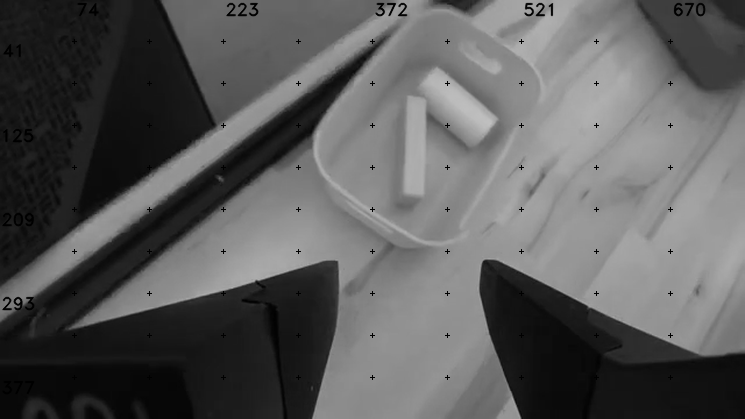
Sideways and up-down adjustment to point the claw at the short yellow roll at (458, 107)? Right by 4.8cm, up by 3.4cm
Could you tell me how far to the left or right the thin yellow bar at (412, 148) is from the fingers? Right by 1.4cm
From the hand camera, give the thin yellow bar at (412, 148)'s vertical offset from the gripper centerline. Up by 0.9cm
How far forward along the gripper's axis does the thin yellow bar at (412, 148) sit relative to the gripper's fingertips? 16.0cm
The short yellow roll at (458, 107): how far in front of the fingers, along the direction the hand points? 18.4cm
